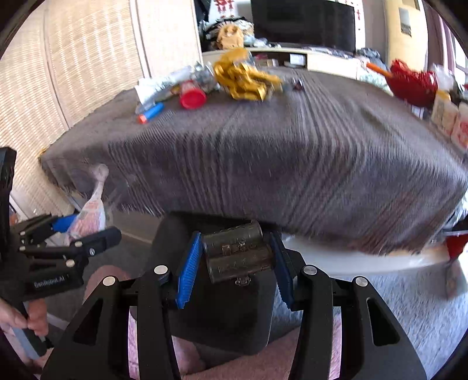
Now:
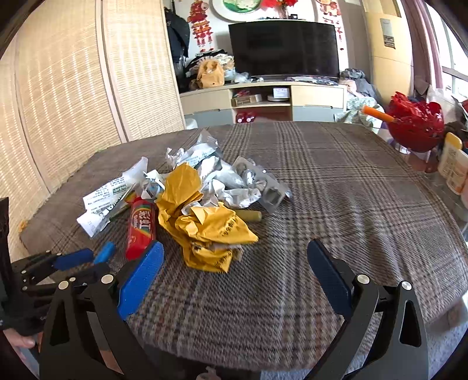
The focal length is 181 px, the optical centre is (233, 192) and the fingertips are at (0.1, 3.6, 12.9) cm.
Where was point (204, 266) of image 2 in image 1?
[246, 94]
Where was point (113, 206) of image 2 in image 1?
[161, 90]
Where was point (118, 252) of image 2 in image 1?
[167, 109]
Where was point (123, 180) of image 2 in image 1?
[170, 79]
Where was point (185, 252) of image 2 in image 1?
[232, 89]
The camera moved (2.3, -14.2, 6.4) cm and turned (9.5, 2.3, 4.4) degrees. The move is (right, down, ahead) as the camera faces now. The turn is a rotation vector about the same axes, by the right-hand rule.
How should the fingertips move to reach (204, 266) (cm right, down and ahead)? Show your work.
Match in image 1: (246, 94)
Lens distortion: too large to triangulate
Estimated depth ~ 14.0 cm
Right of the camera ~ -2.4 cm
Down from the camera ~ 6.2 cm
Offset = (right, down, depth) - fingertips = (-2.4, 6.2, 14.0) - (0.1, 3.6, 12.9) = (-2.5, 2.6, 1.1) cm
If I closed now, would that point be between the fingertips? no
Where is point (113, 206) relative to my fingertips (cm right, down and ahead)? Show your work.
Match in image 1: (161, 90)
Lens distortion: too large to triangulate
Estimated depth ~ 21.1 cm
Right of the camera ~ -16.8 cm
Down from the camera ~ 1.9 cm
Offset = (right, down, depth) - fingertips = (-16.8, 1.9, 21.1) - (0.1, 3.6, 12.9) = (-16.9, -1.7, 8.2) cm
If I closed now, would that point be between the fingertips? no
